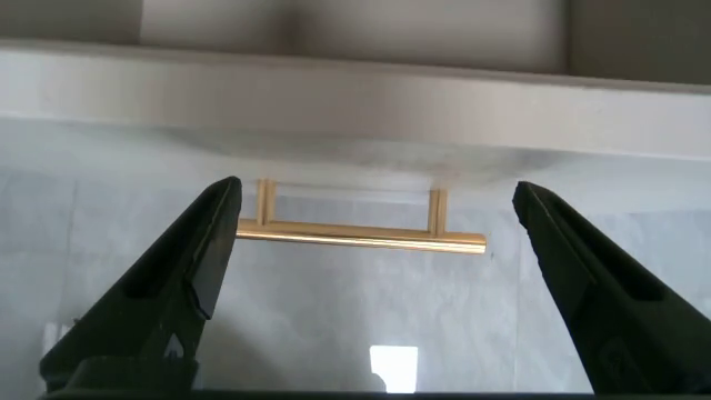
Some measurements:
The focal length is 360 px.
<question>Find the depth of pixel (x=141, y=235). Use inches. Tell me briefly.</question>
<answer>The camera depth at pixel (x=141, y=235) is 11.3 in.</answer>
